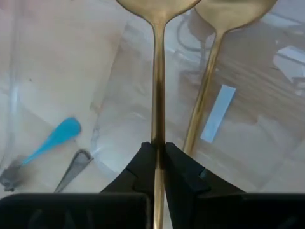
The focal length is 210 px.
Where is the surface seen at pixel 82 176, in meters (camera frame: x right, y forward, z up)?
(-0.080, 0.227, -0.070)

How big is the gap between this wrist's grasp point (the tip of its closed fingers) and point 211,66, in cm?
7.4

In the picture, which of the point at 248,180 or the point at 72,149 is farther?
the point at 72,149

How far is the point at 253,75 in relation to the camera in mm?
137

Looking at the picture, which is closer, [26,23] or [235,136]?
[235,136]

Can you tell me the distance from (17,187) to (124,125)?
0.229m

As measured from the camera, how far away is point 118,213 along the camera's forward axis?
3.4cm

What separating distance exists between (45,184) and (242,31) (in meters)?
0.276

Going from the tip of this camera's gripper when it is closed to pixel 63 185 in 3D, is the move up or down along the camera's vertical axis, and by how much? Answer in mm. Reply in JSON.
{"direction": "down", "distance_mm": 69}

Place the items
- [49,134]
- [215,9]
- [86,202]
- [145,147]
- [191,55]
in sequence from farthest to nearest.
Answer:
[49,134]
[191,55]
[215,9]
[145,147]
[86,202]

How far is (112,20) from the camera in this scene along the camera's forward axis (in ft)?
0.537

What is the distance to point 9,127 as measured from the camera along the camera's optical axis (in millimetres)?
257

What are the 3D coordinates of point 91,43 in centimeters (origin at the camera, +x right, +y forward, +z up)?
(-5.4, 17.7, 6.3)

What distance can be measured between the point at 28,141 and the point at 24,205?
0.258 meters

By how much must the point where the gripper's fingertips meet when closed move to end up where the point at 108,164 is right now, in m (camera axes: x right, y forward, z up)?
(-0.048, 0.098, -0.032)

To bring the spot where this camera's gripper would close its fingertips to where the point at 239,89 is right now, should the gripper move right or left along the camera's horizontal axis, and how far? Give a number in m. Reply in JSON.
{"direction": "right", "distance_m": 0.056}

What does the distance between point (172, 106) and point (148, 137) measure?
0.121ft

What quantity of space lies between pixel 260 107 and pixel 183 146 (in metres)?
0.063

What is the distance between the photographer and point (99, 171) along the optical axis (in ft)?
0.705

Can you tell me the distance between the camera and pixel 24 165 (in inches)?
10.51

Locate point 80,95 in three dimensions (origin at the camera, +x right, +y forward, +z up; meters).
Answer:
(-0.072, 0.198, 0.019)

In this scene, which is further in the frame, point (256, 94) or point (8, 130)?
point (8, 130)

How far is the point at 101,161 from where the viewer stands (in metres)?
0.209

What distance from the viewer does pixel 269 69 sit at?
13.3cm

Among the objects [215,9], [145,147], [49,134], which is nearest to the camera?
[145,147]

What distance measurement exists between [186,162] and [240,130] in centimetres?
8.5

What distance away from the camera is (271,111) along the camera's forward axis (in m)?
0.139
